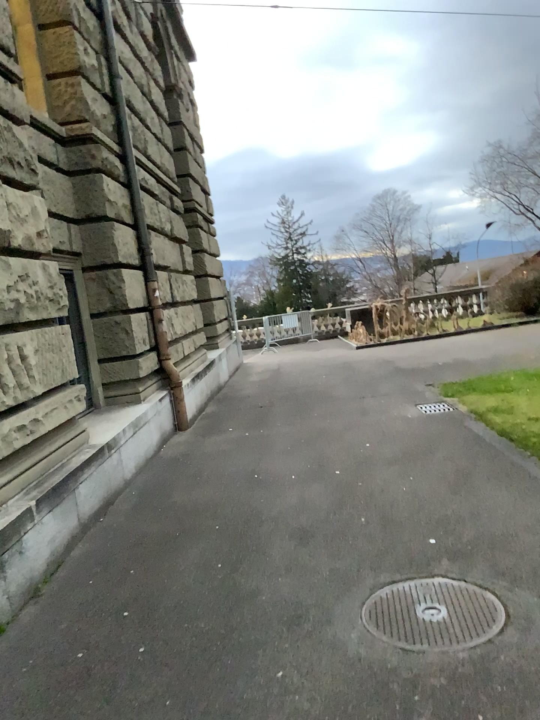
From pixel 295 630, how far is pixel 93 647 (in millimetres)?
942

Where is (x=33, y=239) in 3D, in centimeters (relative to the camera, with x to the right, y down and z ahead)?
(-172, -83, 438)

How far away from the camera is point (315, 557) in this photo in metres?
3.51

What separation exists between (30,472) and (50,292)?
1412 mm

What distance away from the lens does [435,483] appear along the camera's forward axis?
4.50 meters

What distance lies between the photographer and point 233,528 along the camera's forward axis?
407 cm

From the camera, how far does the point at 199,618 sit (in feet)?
9.63

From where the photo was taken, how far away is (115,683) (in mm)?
2484

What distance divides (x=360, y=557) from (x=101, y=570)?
154 cm

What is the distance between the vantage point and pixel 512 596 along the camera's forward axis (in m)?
2.83

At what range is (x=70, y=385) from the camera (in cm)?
476

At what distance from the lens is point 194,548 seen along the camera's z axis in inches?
150

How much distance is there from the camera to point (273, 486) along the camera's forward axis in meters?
4.92

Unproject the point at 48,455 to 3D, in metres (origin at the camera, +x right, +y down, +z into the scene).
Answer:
(-1.53, 0.72, 4.15)

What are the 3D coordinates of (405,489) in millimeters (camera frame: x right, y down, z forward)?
(1016, 1023, 4465)

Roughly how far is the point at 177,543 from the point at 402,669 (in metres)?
1.90
